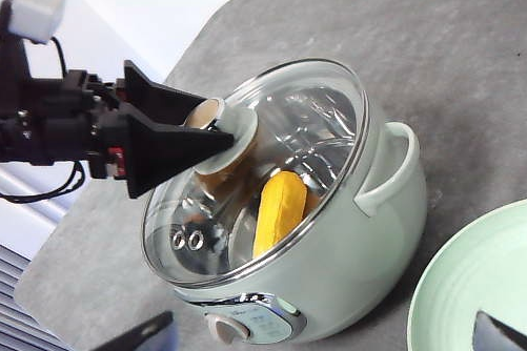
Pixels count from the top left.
Straight-line range from the fingertips to the lid seen at (295, 120): 15 in.
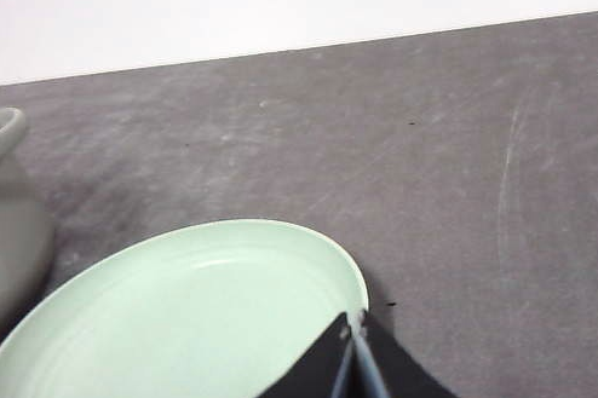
Straight-line range from the fingertips to the plate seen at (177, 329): 8 in.
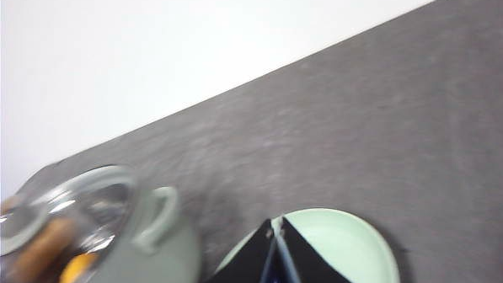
Straight-line range from the fingertips to the lid seen at (56, 235): 18 in.
